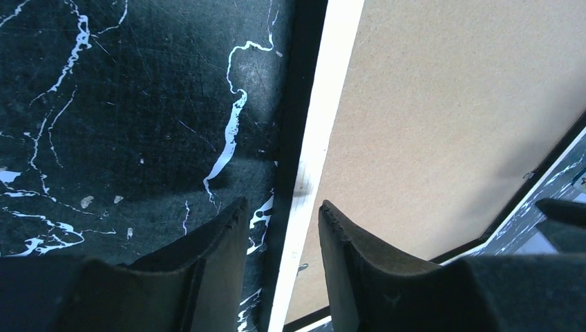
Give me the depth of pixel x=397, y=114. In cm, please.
16.3 centimetres
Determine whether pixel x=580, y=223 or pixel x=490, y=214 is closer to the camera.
pixel x=580, y=223
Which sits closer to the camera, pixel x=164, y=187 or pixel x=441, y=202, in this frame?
pixel x=164, y=187
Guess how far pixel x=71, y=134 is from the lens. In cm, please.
10.6 centimetres
